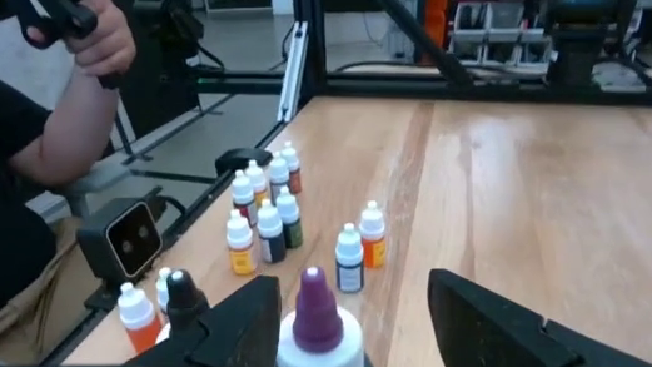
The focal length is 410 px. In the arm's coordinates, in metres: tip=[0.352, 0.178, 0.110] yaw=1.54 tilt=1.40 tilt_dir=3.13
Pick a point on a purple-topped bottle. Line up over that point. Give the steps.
Purple-topped bottle: pixel (315, 346)
Where the gripper would land: (359, 339)
Error right in the image ≈ -0.012 m
Error up in the image ≈ -0.004 m
Image right, in the arm's axes = (cos(yaw), sin(yaw)) = (cos(1.54), sin(1.54)) = (0.031, 1.000)
Image up, in the arm's axes = (-sin(yaw), cos(yaw)) = (-1.000, 0.031)
Move = error right · image right + error up · image up = -0.012 · (0.031, 1.000) + (-0.004) · (-1.000, 0.031) = (0.004, -0.012) m
Goal = tip + move = (0.352, 0.178) + (0.004, -0.012) = (0.356, 0.166) m
Length of the move = √(0.004² + (-0.012)²) = 0.013 m
Already lined up (within 0.02 m)? 0.013 < 0.02, so yes
